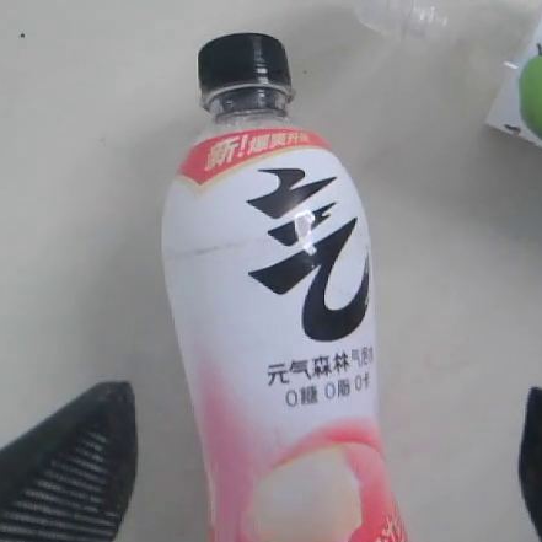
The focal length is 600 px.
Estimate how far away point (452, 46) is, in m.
0.235
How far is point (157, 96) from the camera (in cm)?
24.3
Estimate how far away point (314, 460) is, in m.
0.168
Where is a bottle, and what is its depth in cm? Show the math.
Location: (267, 240)
Edge pixels: (177, 331), (372, 305)
Size in pixels = sqrt((372 - 177)**2 + (331 - 305)**2) = 197 px
Physical size ~ 6.0 cm
Distance from the camera = focal length * physical size / size in pixels = 600 * 6.0 / 197 = 18.3 cm
